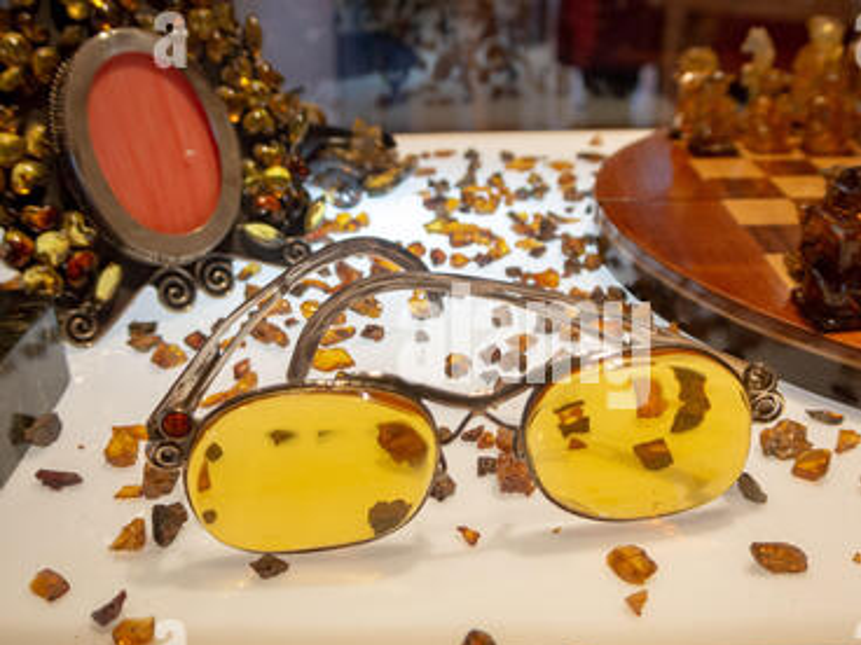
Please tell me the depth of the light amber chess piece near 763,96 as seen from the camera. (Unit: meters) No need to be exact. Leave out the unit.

0.49

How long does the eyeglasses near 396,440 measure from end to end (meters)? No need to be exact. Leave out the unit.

0.14

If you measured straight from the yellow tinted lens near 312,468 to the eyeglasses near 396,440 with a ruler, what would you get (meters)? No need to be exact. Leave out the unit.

0.02

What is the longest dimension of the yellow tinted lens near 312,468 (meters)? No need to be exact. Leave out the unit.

0.06

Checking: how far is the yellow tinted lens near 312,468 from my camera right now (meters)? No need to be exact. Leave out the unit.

0.28

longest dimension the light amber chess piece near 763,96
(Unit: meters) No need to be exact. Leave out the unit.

0.05

